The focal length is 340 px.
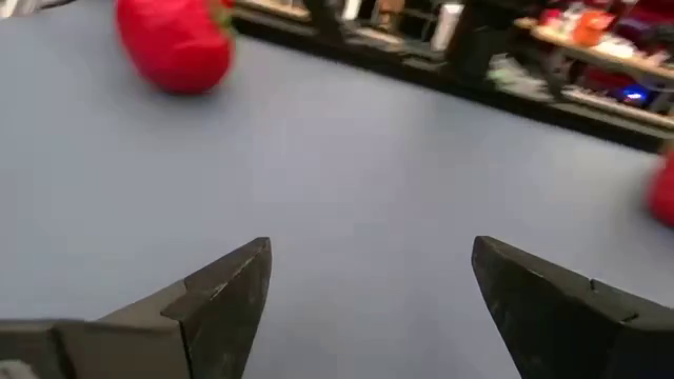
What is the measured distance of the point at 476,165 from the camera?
9.05 inches

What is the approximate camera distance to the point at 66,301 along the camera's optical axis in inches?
3.99

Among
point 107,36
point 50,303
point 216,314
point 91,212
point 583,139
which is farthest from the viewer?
point 583,139

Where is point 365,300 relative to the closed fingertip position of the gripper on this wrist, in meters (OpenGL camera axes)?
(-0.001, -0.022, -0.017)

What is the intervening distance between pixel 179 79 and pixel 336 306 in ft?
0.493

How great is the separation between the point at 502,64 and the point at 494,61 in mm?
33

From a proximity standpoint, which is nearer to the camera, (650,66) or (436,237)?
(436,237)

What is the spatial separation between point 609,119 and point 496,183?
0.218 m

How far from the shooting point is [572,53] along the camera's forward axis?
6.184ft

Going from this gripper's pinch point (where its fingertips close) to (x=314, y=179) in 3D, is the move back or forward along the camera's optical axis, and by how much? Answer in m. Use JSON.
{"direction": "forward", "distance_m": 0.067}

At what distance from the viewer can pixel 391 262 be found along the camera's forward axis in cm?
14.4

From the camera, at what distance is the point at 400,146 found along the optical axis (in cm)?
22.5

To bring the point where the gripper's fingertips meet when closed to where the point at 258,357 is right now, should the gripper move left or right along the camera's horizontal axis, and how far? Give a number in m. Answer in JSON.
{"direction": "left", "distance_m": 0.035}

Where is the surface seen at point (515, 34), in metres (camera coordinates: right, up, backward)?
(0.161, 0.144, -0.308)

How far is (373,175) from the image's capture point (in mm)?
192

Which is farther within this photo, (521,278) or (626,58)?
(626,58)

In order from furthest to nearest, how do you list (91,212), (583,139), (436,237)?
(583,139) > (436,237) > (91,212)

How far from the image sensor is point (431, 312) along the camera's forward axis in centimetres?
12.9

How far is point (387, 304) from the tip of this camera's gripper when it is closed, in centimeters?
3.1

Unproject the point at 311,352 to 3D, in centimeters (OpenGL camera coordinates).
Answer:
(-0.9, -5.0, -10.7)

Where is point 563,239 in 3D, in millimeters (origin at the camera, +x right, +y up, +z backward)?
(124, -26, -187)

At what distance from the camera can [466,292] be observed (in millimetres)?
141

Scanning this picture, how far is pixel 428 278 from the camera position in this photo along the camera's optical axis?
0.142m

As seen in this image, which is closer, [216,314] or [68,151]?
[216,314]

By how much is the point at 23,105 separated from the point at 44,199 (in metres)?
0.075

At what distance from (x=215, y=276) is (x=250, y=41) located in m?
0.292

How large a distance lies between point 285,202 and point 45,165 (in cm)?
10.0
